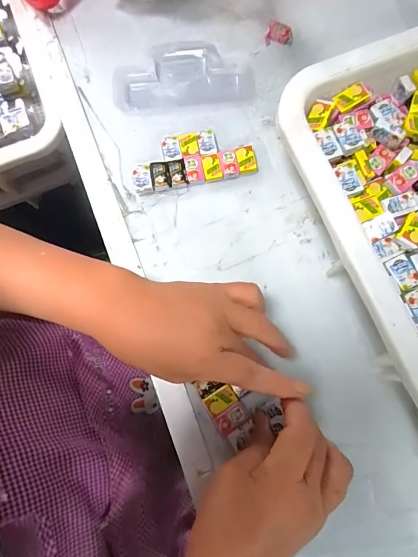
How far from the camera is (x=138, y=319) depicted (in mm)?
234

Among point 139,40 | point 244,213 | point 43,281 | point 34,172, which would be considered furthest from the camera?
point 34,172

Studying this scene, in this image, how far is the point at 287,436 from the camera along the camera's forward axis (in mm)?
224

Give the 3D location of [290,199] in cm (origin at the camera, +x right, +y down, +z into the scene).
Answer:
(7.7, -7.4, 33.2)

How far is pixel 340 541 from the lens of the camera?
0.892ft

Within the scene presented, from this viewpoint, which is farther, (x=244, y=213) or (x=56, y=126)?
(x=56, y=126)

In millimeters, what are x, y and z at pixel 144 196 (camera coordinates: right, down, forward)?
(-62, -78, 338)

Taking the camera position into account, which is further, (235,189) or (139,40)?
(139,40)

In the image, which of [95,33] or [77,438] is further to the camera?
[95,33]

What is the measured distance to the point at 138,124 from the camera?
35.0 cm

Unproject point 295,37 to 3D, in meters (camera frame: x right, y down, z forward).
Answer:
(0.092, -0.256, 0.374)

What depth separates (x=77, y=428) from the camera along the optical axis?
29.6 centimetres

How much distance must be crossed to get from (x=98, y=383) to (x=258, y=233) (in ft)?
0.672

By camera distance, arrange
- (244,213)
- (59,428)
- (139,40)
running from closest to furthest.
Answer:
(59,428)
(244,213)
(139,40)

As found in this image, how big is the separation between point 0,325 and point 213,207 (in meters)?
0.235

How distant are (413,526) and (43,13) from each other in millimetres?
602

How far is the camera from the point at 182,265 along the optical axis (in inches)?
12.74

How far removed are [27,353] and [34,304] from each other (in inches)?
3.19

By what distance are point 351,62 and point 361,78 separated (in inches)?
0.71

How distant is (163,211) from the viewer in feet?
1.105

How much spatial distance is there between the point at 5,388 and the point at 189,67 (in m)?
0.356

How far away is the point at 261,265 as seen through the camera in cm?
32.0

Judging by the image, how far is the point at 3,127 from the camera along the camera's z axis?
41.9 centimetres
